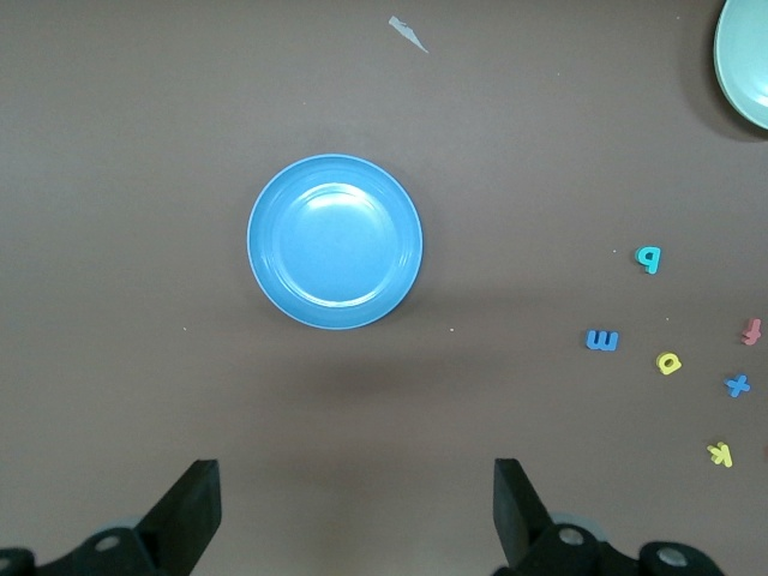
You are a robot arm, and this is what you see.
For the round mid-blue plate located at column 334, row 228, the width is 7.8in.
